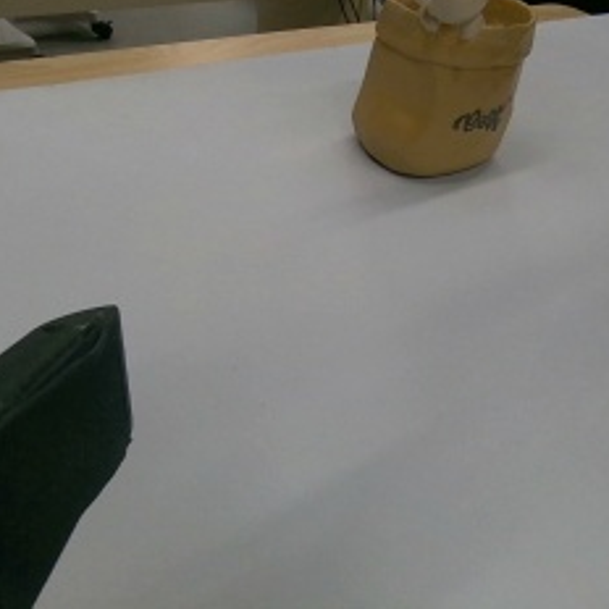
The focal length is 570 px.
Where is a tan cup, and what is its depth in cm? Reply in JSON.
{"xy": [437, 101], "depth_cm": 27.2}
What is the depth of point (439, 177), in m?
0.306
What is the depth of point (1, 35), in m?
1.625
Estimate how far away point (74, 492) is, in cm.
7.3
